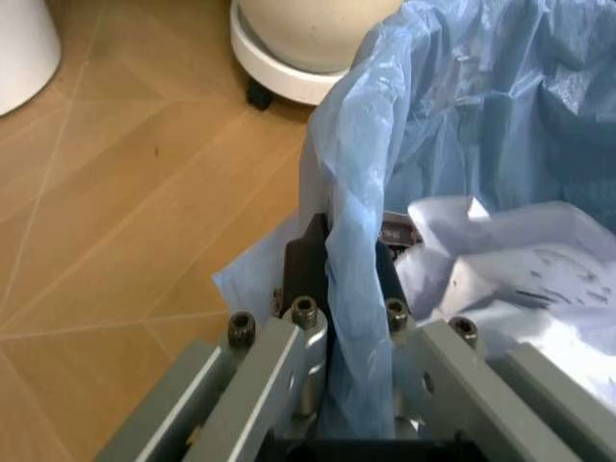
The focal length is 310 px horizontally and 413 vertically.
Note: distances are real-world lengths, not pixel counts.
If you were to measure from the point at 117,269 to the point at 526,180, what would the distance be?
55.1 cm

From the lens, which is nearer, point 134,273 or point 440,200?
point 440,200

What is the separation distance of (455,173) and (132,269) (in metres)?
0.50

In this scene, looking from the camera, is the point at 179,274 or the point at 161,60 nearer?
the point at 179,274

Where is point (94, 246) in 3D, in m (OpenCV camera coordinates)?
(-0.356, 0.018, 0.522)

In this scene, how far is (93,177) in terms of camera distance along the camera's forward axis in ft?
1.92

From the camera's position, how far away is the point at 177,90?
71.6cm

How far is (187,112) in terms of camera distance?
687mm

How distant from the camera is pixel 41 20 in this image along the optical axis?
0.65m

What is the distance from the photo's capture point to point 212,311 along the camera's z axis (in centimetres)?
49.6

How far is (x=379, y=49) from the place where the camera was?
0.12 meters

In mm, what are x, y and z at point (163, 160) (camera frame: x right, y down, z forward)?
(-285, -108, 620)

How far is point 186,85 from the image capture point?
0.73 meters

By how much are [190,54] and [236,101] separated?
7.12 inches

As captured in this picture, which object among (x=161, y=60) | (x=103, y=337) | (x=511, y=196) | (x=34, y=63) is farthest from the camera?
(x=161, y=60)

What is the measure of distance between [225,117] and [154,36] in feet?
0.99

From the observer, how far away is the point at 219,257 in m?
0.54

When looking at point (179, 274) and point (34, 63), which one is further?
point (34, 63)

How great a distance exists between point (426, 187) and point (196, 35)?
2.659 ft

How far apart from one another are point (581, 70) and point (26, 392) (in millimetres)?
620

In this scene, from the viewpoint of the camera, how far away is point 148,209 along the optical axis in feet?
1.86

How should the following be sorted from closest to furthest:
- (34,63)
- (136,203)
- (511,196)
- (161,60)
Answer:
(511,196) → (136,203) → (34,63) → (161,60)

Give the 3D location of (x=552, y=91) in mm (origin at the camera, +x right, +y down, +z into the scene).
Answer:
(131, -56, 165)
